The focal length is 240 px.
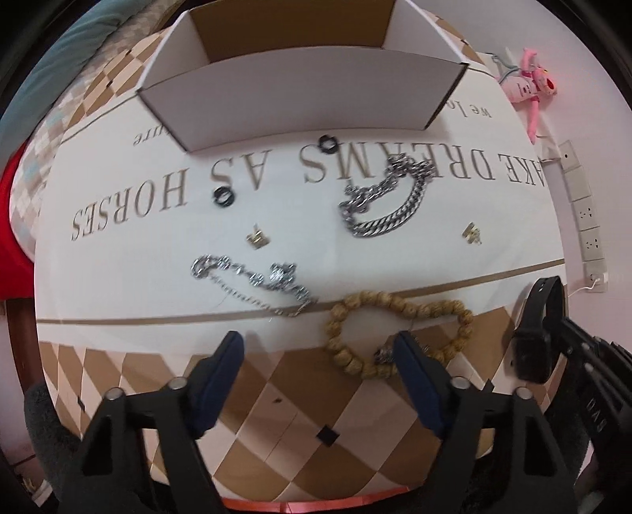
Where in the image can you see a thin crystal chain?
(253, 281)

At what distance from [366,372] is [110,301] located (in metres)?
0.185

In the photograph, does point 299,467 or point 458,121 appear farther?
point 458,121

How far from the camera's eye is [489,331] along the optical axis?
13.4cm

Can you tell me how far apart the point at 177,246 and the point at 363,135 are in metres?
0.142

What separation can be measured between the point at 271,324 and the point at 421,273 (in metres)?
0.093

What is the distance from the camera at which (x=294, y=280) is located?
13.5 cm

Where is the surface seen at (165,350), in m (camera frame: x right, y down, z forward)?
(-0.099, 0.053, 0.129)

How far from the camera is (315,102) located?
0.117 metres

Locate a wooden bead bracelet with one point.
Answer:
(399,308)

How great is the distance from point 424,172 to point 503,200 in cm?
7.5

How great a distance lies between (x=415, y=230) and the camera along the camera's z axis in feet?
0.458

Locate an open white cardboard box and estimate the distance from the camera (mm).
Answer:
(300, 95), 109 mm

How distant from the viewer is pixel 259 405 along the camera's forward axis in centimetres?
12.8

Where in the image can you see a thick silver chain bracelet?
(389, 206)

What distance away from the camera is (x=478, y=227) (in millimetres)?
141

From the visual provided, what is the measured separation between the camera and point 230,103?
4.14 inches

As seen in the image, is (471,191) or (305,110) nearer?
(305,110)

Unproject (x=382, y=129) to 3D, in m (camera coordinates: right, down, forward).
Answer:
(0.046, -0.099, 0.146)

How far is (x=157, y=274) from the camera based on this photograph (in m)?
0.134
